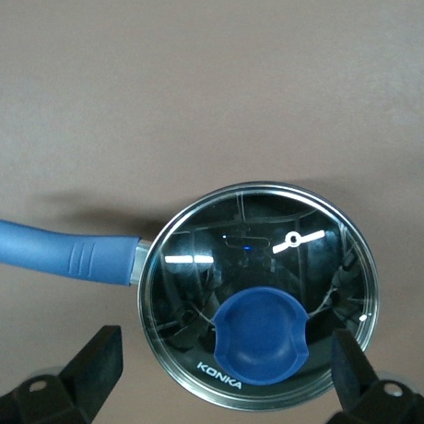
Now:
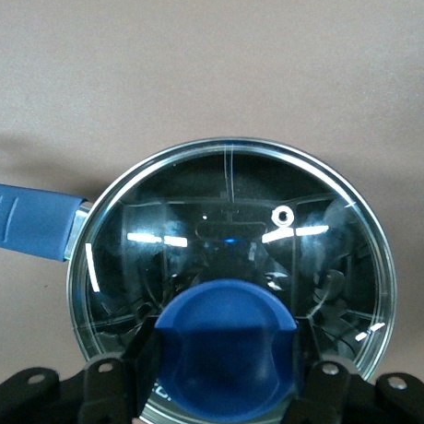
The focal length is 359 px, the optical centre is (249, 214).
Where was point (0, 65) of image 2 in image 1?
[56, 140]
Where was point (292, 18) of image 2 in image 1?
[276, 75]
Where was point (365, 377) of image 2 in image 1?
[362, 345]
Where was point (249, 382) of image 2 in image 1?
[276, 352]
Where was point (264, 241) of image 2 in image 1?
[276, 253]
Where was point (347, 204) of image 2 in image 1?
[332, 219]
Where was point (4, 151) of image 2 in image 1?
[65, 205]
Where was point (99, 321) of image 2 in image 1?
[162, 325]
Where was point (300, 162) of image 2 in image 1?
[295, 196]
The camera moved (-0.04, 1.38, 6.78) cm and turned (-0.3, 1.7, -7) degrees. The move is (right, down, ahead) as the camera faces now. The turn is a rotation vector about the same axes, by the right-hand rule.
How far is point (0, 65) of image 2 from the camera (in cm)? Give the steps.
In image 1: (56, 140)
Lens distortion: small
Without the rotation = (56, 140) rotated by (0.3, -1.7, 7) degrees = (53, 113)
Shift in x = 53 - 0 = 53 px
Pixels from centre = 53 - 249 = -196 px
Depth = (focal length · move right - pixels from centre · move ahead) / shift = (359 · (-0.04) - (-196) · 6.78) / 53 = (-14.36 - (-1328.88)) / 53 = 1314.52 / 53 = 24.8 cm
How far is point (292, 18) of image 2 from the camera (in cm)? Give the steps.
In image 1: (276, 75)
Lens distortion: small
Without the rotation = (276, 75) rotated by (0.3, -1.7, 7) degrees = (282, 77)
Shift in y = 77 - 18 = 59 px
Pixels from centre = 77 - 214 = -137 px
Depth = (focal length · move down - pixels from centre · move ahead) / shift = (359 · 1.38 - (-137) · 6.78) / 59 = (495.42 - (-928.86)) / 59 = 1424.28 / 59 = 24.1 cm
